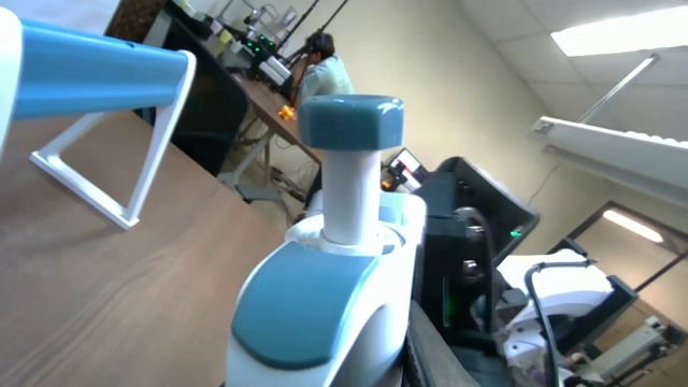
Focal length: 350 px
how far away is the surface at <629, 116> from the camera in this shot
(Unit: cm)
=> Approx. 289.5 centimeters
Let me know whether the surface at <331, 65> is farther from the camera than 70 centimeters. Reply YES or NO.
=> YES
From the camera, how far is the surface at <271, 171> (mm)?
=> Approx. 2466 millimeters
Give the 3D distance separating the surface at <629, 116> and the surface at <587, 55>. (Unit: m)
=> Approx. 0.748 meters
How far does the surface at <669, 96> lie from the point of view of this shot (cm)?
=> Approx. 246.4 centimeters
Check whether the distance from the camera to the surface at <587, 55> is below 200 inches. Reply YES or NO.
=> YES
